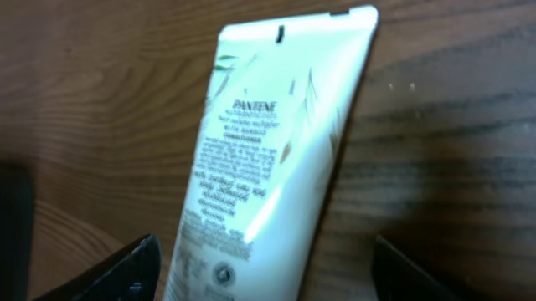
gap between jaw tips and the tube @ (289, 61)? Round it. 7 centimetres
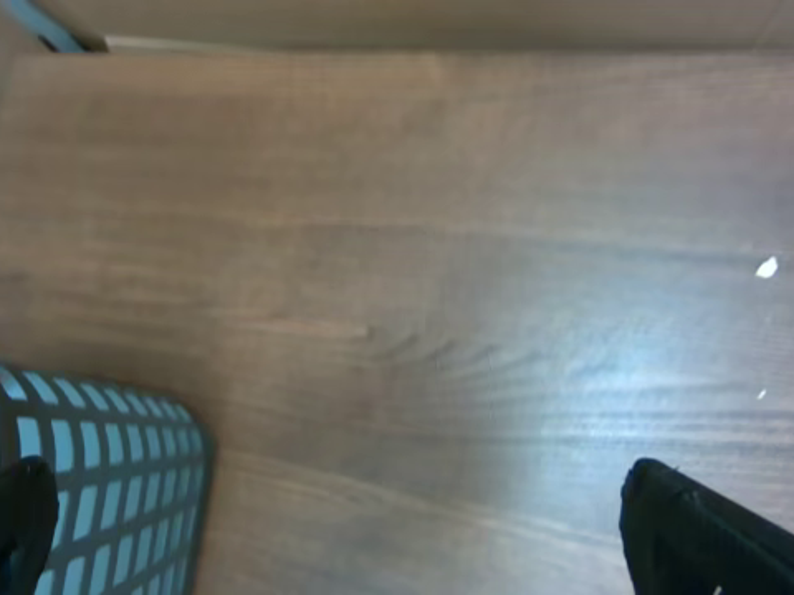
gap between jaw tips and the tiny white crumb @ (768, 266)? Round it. 43 centimetres
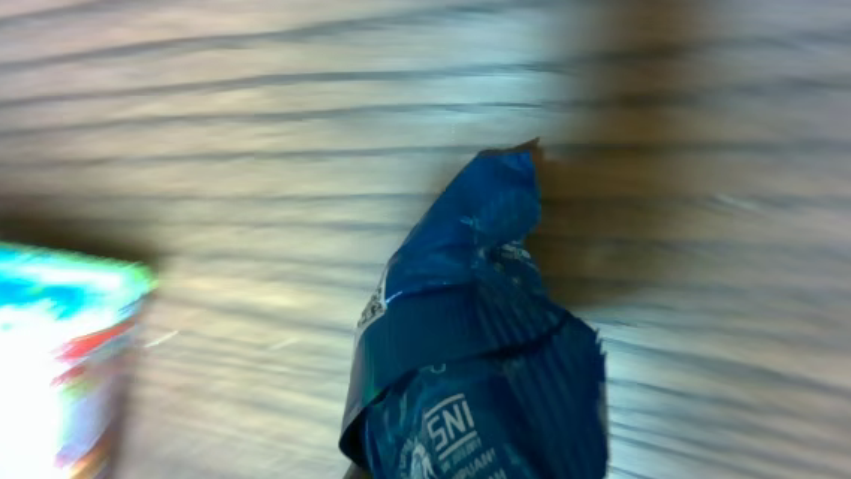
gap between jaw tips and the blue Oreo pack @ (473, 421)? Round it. 4 centimetres
